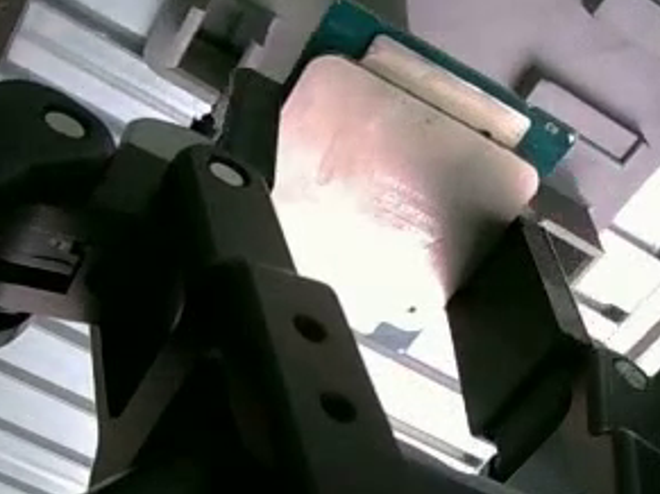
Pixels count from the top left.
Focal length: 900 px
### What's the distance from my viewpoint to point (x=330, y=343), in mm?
roughly 87 mm

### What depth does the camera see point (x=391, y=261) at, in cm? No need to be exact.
roughly 15 cm

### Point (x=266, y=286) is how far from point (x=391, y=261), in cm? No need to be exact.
roughly 7 cm

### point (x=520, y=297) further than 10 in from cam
no

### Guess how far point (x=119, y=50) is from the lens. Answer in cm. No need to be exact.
roughly 38 cm

